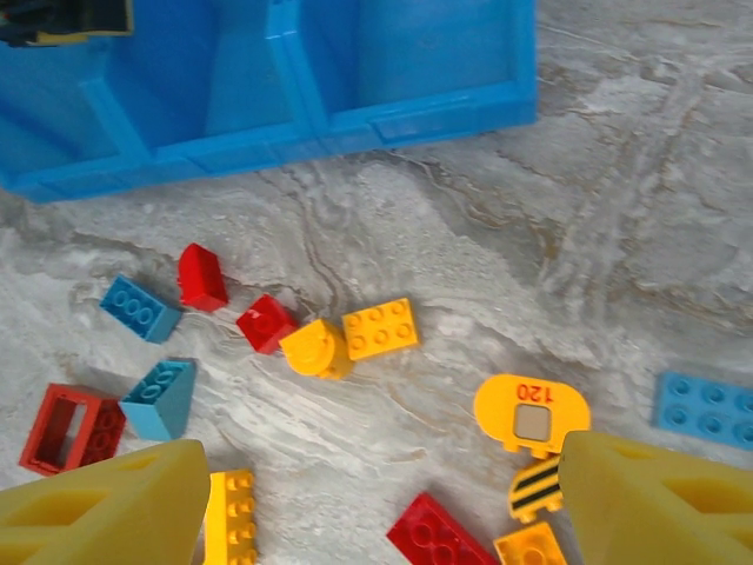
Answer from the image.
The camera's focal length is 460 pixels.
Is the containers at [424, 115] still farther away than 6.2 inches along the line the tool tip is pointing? Yes.
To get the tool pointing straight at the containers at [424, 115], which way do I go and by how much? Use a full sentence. The in-plane displacement between the gripper axis and the containers at [424, 115] amounts to 1.2 inches to the right and 1.6 inches up.
